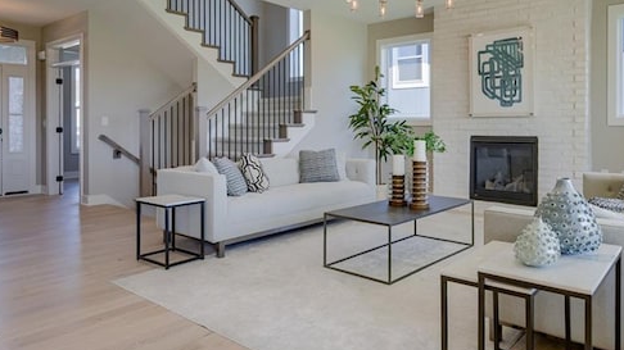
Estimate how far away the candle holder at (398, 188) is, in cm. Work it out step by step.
Endpoints: (398, 175), (398, 207)
True size ≈ 27.9 cm
Size in the image = 207 - 175 = 32 px
Focal length ≈ 460 px
Depth = focal length × true size / size in the image = 460 × 27.9 / 32 = 401.1 cm
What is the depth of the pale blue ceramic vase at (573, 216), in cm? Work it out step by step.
Endpoints: (552, 188), (595, 251)
True size ≈ 31.1 cm
Size in the image = √((595 - 552)² + (251 - 188)²) = 76 px
Depth = focal length × true size / size in the image = 460 × 31.1 / 76 = 188.2 cm
